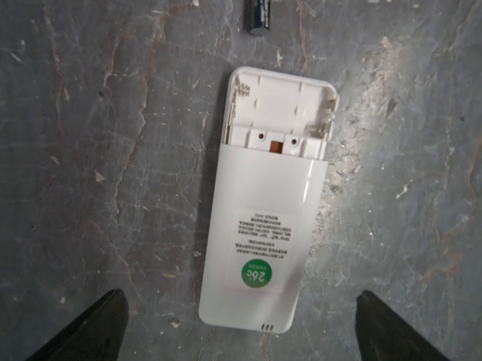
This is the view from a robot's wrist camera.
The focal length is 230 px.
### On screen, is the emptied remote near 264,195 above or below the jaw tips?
The emptied remote near 264,195 appears above the jaw tips in the 2D image.

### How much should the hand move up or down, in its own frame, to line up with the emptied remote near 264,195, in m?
Shift 0.03 m up.

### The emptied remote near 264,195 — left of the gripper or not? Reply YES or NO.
NO

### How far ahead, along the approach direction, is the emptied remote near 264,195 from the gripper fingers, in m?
Estimated 0.03 m.

